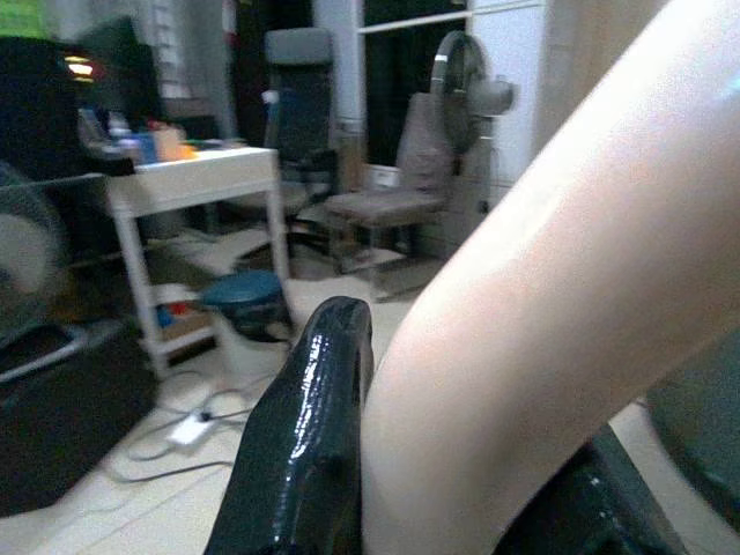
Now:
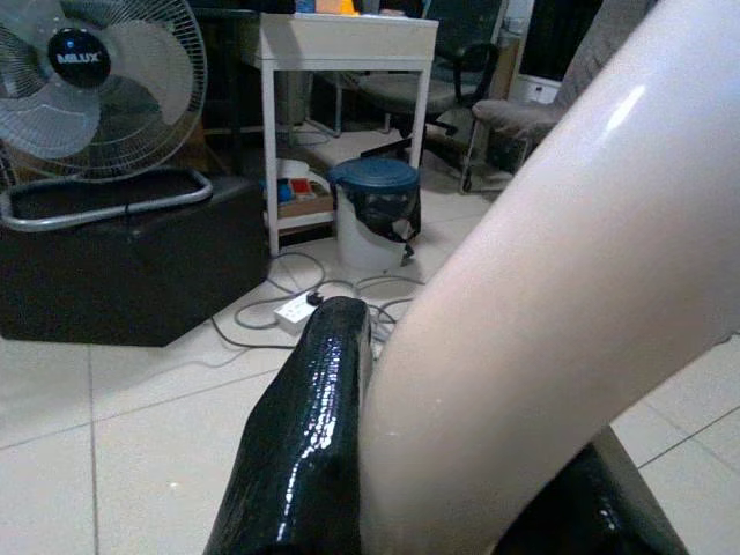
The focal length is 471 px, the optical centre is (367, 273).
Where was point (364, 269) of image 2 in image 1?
[251, 373]
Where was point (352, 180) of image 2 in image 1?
[220, 300]
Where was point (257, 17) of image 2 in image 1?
[104, 177]
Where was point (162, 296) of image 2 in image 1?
[45, 456]
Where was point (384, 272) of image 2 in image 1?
[269, 371]
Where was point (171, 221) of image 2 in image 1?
[45, 381]
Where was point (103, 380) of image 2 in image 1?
out of view
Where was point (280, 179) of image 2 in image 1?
[158, 306]
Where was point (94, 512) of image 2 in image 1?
out of view
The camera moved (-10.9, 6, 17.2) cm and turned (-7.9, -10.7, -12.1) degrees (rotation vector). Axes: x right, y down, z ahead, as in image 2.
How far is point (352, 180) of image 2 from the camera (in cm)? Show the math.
Match in image 1: (220, 300)
Lens distortion: small
Without the rotation = (220, 300) rotated by (7.9, 10.7, 12.1) degrees = (316, 214)
Parallax in x = 316 - 352 = -36 px
Pixels from centre = 316 - 367 = -51 px
Depth = (focal length * move right - pixels from centre * move ahead) / parallax = (471 * (-10.9) - (-51) * 17.2) / (-36) = (-5133.9 - (-877.2)) / (-36) = -4256.7 / (-36) = 118.2 cm
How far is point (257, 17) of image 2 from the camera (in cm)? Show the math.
Match in image 1: (104, 177)
Lens distortion: small
Without the rotation = (104, 177) rotated by (7.9, 10.7, 12.1) degrees = (231, 75)
Parallax in y = 75 - 17 = 58 px
Pixels from centre = 75 - 273 = -198 px
Depth = (focal length * move down - pixels from centre * move ahead) / parallax = (471 * 6 - (-198) * 17.2) / 58 = (2826 - (-3405.6)) / 58 = 6231.6 / 58 = 107.4 cm
